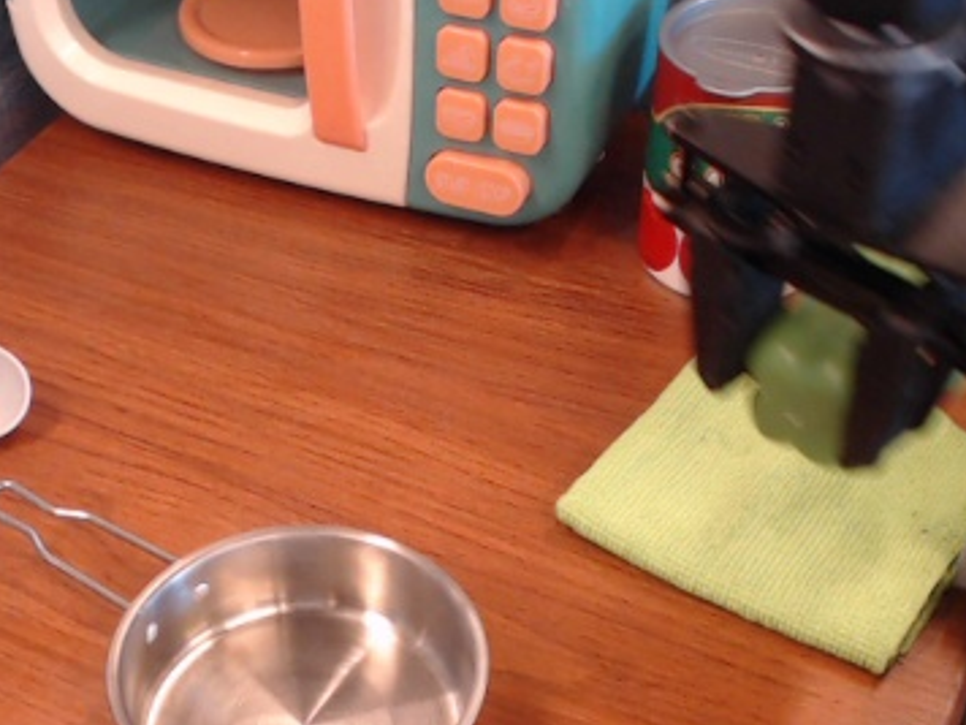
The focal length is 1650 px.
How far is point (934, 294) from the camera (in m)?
0.374
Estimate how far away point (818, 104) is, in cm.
36.2
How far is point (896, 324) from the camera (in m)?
0.376
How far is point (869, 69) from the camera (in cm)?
34.0
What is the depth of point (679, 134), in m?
0.405
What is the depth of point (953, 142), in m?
0.379
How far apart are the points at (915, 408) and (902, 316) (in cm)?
4.8
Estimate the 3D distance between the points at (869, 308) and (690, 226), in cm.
4.8
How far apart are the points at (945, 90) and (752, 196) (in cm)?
5.7
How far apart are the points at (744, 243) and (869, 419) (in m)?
0.053
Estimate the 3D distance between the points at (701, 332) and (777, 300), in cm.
2.5
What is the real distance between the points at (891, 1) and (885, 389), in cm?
9.2
